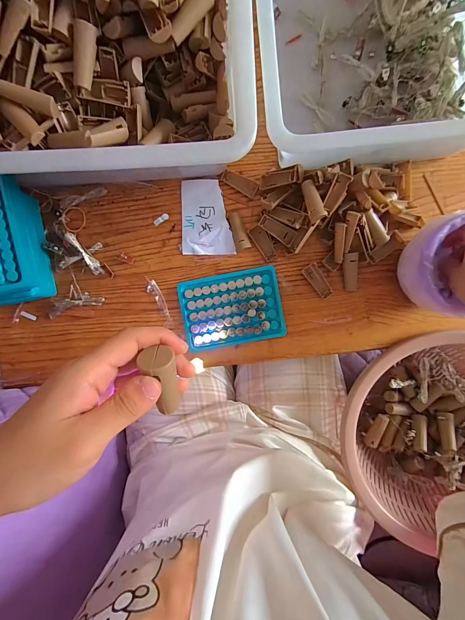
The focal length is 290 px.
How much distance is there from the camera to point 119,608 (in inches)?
7.46

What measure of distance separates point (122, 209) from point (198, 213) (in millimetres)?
104

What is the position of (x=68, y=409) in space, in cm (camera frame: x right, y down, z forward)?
(-8.5, 5.1, 15.0)

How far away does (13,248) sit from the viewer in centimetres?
31.6

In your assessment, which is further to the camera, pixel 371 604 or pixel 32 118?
pixel 32 118

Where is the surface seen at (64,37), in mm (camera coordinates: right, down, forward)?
(-150, -244, 260)

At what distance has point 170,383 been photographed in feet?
0.588

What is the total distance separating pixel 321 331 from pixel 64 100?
383 mm

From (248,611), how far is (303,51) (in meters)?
0.585

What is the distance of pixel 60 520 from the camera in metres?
0.315

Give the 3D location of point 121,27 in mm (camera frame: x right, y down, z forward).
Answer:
(-101, -257, 264)

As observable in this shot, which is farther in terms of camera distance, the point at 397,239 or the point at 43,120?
the point at 397,239

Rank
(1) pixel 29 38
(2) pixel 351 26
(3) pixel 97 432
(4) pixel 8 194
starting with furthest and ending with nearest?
(2) pixel 351 26
(4) pixel 8 194
(1) pixel 29 38
(3) pixel 97 432

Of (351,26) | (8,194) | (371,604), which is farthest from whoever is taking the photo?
(351,26)

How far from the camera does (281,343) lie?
1.291 ft

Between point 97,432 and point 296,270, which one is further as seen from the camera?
point 296,270

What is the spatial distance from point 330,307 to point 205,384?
0.217 metres

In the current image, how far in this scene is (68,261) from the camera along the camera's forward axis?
14.86 inches

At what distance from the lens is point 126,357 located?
0.173 m

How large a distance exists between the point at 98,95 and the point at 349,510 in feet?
1.839

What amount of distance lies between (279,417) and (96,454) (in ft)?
1.005

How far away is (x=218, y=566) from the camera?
0.230 meters

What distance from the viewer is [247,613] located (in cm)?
20.6
